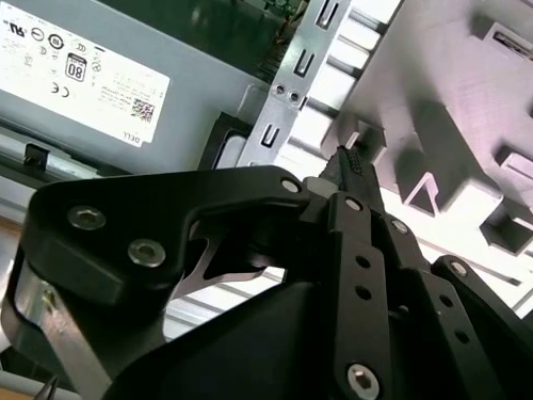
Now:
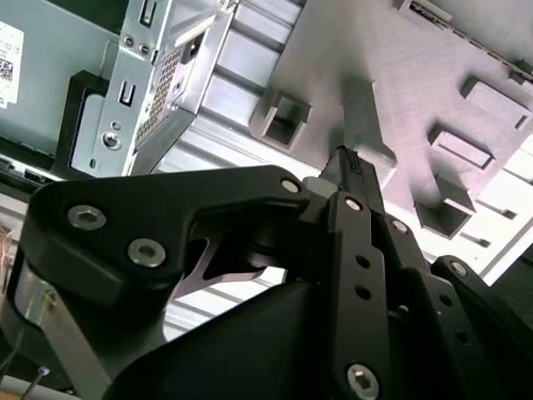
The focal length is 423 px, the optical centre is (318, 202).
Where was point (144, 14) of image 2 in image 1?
[299, 64]
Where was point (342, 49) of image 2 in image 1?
[419, 75]
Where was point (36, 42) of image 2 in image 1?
[180, 87]
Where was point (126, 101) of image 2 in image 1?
[267, 143]
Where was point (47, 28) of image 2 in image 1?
[193, 74]
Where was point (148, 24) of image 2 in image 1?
[302, 73]
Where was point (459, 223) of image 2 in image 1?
[525, 240]
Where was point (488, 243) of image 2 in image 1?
out of view
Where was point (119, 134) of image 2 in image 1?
hidden
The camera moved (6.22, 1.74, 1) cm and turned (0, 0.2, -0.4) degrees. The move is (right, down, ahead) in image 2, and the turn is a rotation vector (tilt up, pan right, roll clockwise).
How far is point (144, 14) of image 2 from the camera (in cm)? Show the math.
Same point in image 1: (299, 64)
Lens distortion: small
With the camera's turn undone = (299, 64) rotated by (0, -0.2, 0.4) degrees = (298, 64)
Disparity in x = 298 - 144 = 154 px
Pixels from centre = 298 - 318 = -20 px
Depth = (focal length * move right - pixels from centre * move ahead) / disparity = (423 * 6.22 - (-20) * 1) / 154 = (2631.06 - (-20)) / 154 = 2651.06 / 154 = 17.2 cm
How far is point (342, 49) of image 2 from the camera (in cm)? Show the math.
Same point in image 1: (419, 75)
Lens distortion: small
With the camera's turn undone = (419, 75) rotated by (0, -0.2, 0.4) degrees = (418, 76)
Disparity in x = 418 - 342 = 76 px
Pixels from centre = 418 - 318 = 100 px
Depth = (focal length * move right - pixels from centre * move ahead) / disparity = (423 * 6.22 - 100 * 1) / 76 = (2631.06 - 100) / 76 = 2531.06 / 76 = 33.3 cm
